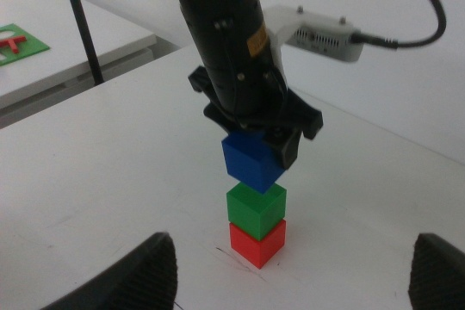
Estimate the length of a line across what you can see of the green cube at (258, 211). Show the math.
Physical size ≈ 6.7 cm
Edge pixels: (228, 210), (284, 213)
Size in the image = √((284 - 228)² + (213 - 210)²) = 56 px
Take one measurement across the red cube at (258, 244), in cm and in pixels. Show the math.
Physical size ≈ 6.7 cm
Edge pixels: (231, 246), (283, 243)
Size in the image = √((283 - 231)² + (246 - 243)²) = 52 px
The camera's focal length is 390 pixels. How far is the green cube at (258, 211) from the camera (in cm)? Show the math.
Distance from the camera = focal length · physical size / size in the image = 390 · 6.7 / 56 = 46.7 cm
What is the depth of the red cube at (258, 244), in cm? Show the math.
Distance from the camera = focal length · physical size / size in the image = 390 · 6.7 / 52 = 50.2 cm
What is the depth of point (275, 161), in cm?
38.8
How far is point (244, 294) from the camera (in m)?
0.469
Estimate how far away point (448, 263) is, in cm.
9.7
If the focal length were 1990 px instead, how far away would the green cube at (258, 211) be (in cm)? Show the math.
Distance from the camera = focal length · physical size / size in the image = 1990 · 6.7 / 56 = 238.1 cm
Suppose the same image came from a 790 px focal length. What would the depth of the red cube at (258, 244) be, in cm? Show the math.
Distance from the camera = focal length · physical size / size in the image = 790 · 6.7 / 52 = 101.8 cm
